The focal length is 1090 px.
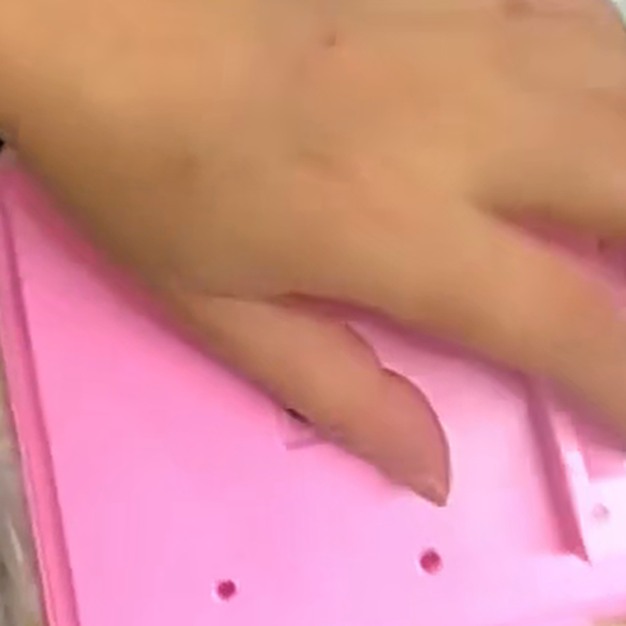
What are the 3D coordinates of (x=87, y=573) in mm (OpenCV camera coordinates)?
(-50, 57, 252)

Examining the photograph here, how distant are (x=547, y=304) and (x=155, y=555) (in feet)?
0.35

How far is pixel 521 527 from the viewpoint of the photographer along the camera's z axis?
24.7 cm

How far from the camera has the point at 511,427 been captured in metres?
0.25

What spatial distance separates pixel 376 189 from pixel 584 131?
0.04 metres

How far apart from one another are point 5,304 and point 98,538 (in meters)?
0.06

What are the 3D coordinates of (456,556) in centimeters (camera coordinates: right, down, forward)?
(3.1, 5.2, 24.8)

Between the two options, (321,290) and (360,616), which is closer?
(321,290)

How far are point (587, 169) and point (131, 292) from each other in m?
0.11

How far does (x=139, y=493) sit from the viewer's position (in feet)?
0.81

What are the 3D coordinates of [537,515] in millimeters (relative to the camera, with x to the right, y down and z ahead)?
(48, 43, 247)

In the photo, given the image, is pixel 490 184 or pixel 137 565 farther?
pixel 137 565

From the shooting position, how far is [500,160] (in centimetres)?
19.0

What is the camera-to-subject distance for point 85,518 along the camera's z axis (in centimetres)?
25.2

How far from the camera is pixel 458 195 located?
18.8 cm

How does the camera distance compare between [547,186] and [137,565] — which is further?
[137,565]

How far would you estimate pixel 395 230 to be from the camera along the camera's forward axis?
188mm

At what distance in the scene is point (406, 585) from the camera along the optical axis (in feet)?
0.81

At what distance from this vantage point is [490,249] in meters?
0.19
